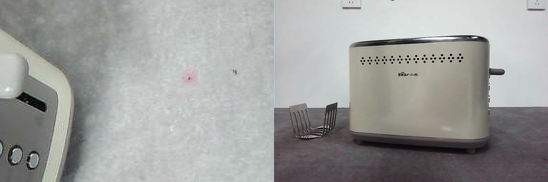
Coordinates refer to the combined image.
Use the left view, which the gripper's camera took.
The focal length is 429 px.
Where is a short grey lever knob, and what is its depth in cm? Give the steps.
Pixel: (2, 73)
Edges: (2, 52), (2, 98)
Size in the image = 98 - 52 = 46 px
Real size ≈ 2.6 cm
Depth = focal length × real size / size in the image = 429 × 2.6 / 46 = 24.2 cm
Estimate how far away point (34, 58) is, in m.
0.323
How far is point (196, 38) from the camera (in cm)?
35.8
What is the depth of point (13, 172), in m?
0.293
